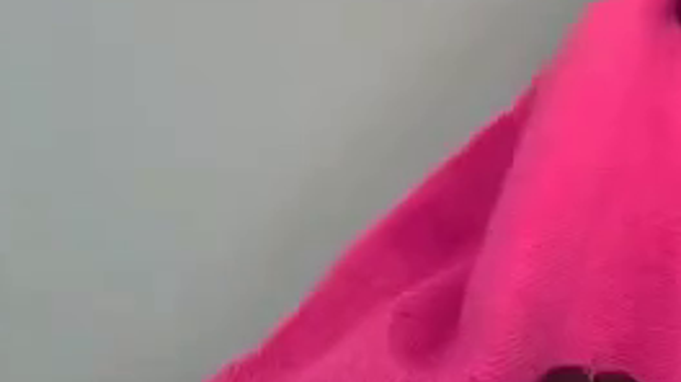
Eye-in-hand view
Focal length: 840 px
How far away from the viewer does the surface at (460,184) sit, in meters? It's roughly 0.157 m from the lens.
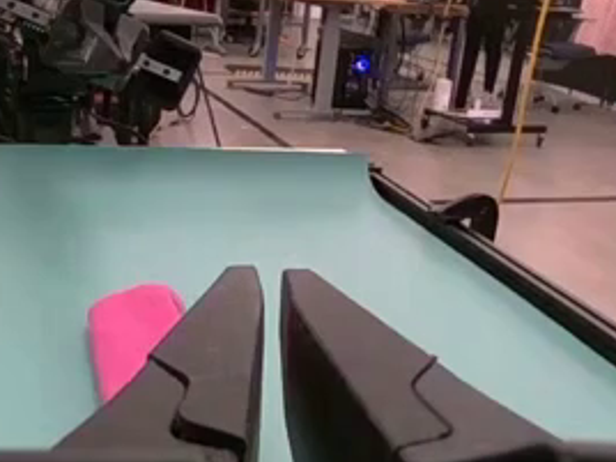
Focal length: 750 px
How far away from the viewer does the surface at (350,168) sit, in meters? It's roughly 0.885 m from the lens.
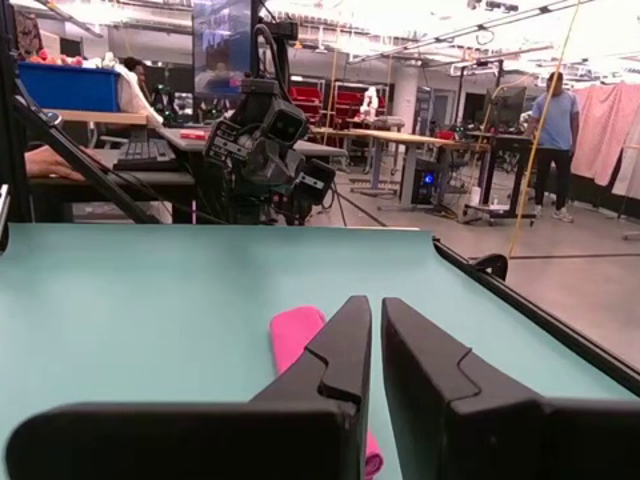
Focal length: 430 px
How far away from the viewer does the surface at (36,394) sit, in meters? It's roughly 0.353 m from the lens.
